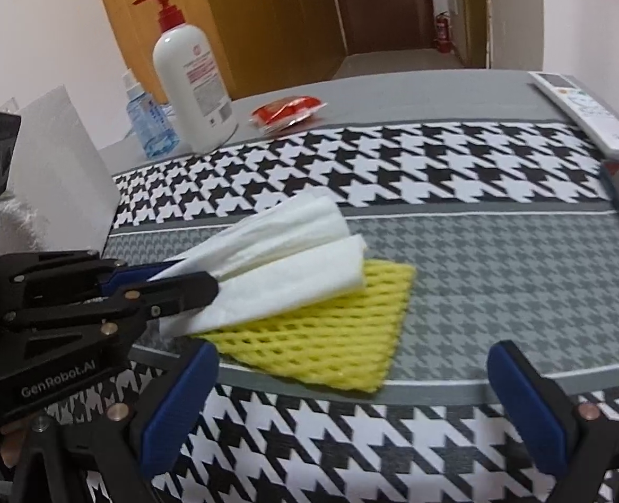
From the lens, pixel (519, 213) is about 166 millimeters away.
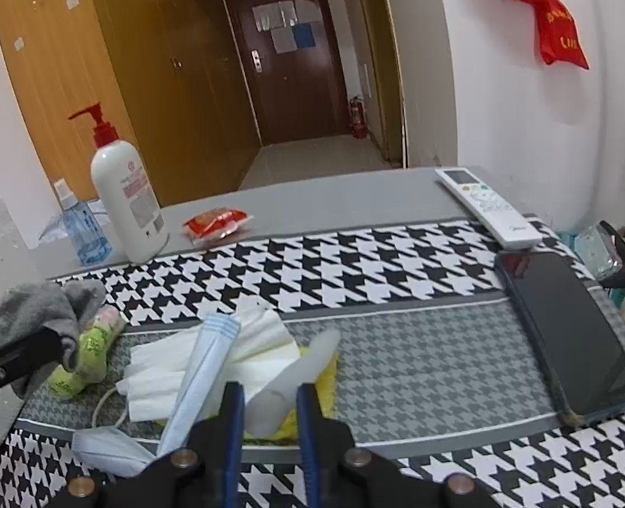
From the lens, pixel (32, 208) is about 1217 millimeters away.
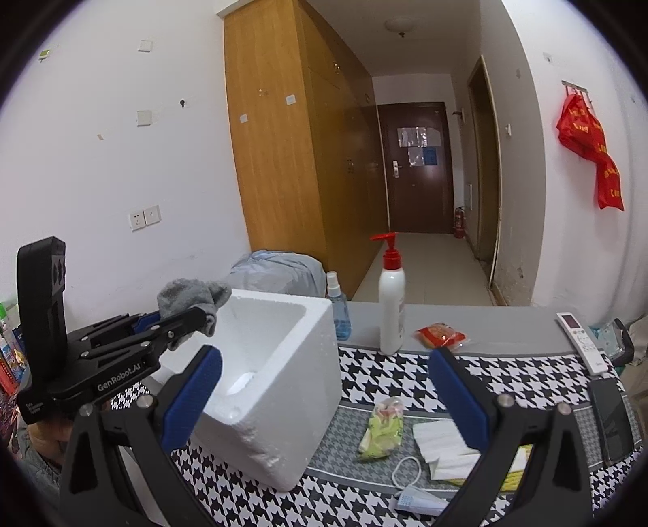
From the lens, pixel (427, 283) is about 2165 millimeters away.
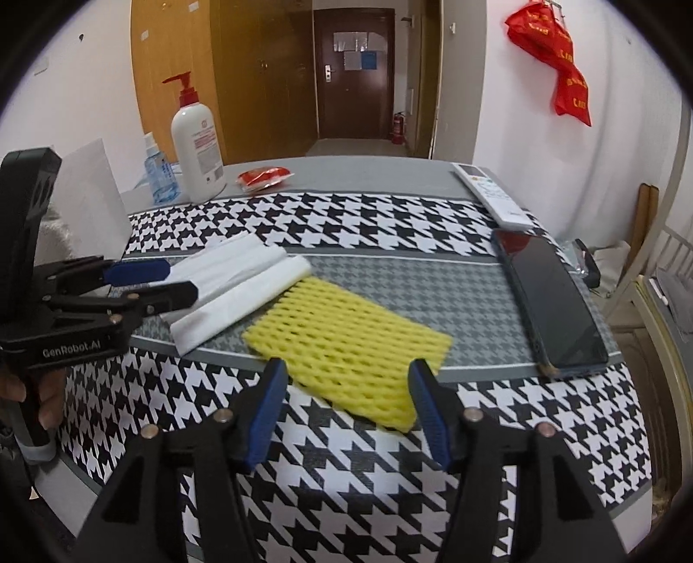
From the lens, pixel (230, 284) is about 190 millimeters away.
